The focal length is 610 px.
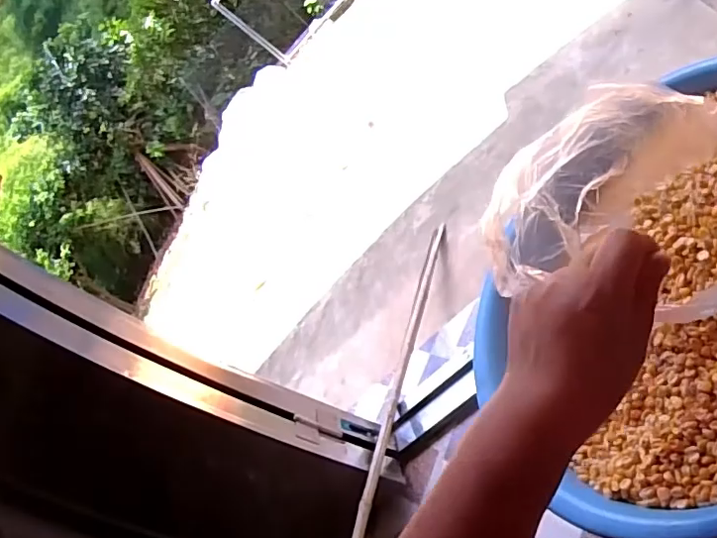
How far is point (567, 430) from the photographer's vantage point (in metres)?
0.30

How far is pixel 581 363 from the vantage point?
0.949 feet

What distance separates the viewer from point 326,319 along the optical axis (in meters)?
2.62

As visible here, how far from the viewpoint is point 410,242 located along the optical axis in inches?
94.09

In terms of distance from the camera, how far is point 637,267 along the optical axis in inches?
11.30

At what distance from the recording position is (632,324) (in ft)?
0.95

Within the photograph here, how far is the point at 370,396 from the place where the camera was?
74.09 inches

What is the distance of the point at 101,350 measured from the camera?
43.78 inches
